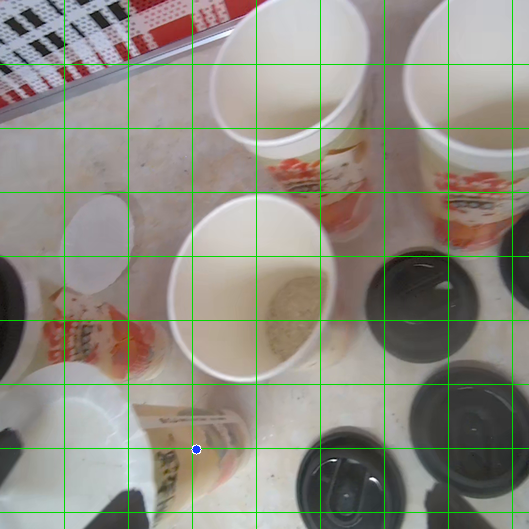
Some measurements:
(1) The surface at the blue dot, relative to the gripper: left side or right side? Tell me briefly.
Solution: Confirmed: left.
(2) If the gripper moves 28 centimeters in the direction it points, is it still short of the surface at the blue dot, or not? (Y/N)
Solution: N.
